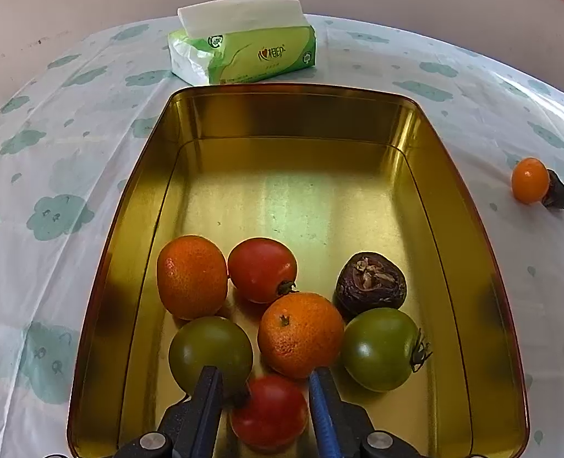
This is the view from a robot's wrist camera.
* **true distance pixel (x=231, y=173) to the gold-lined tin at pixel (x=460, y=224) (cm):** 15.2
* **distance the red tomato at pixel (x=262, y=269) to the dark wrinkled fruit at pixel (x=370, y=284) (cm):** 5.2
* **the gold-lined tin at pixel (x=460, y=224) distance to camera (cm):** 16.9
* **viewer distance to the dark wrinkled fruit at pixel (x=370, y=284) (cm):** 15.7
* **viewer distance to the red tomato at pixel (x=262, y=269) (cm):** 15.6
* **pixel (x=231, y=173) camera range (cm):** 23.4
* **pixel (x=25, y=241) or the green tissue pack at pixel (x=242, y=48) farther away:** green tissue pack at pixel (x=242, y=48)
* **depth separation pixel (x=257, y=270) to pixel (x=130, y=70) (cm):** 21.6
